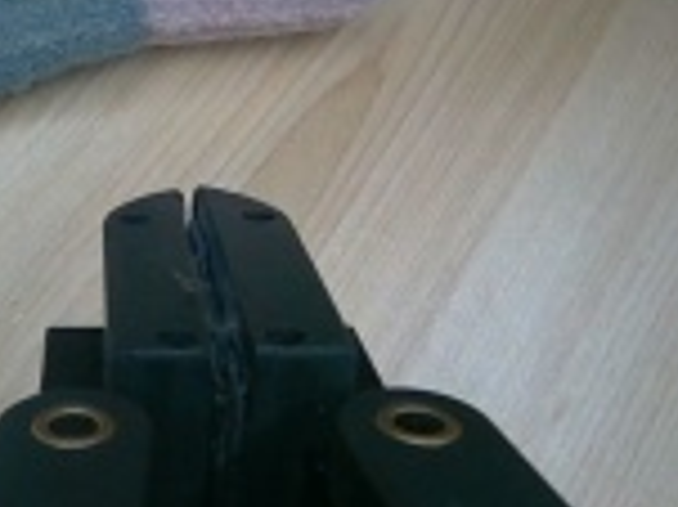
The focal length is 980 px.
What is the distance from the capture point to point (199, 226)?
0.129 m

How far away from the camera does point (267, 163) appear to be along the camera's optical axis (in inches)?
7.94

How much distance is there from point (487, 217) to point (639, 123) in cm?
4.4

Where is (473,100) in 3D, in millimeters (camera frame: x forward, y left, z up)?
(221, -27, 33)

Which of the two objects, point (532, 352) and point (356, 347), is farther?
point (532, 352)

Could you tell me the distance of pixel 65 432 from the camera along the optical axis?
7.7 centimetres

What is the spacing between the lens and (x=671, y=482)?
0.208 metres

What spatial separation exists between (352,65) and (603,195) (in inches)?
2.35

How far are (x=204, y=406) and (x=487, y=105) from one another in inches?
5.86

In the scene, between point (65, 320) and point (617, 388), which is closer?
point (65, 320)

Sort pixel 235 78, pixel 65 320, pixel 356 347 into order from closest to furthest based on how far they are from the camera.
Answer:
1. pixel 356 347
2. pixel 65 320
3. pixel 235 78

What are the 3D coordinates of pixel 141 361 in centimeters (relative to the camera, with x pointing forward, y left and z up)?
(8.5, 1.7, -1.0)

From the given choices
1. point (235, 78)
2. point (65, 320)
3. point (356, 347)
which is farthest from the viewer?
point (235, 78)

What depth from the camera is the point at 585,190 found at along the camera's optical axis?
0.222m

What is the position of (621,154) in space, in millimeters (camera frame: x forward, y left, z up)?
(228, -58, 21)

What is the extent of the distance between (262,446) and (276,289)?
1.8 cm

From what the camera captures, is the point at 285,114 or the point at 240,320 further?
the point at 285,114

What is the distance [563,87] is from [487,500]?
170 mm

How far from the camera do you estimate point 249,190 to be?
0.650 feet

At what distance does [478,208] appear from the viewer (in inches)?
8.40

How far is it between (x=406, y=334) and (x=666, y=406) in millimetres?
55

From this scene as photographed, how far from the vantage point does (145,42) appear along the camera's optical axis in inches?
7.63

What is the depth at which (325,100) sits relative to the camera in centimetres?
21.1
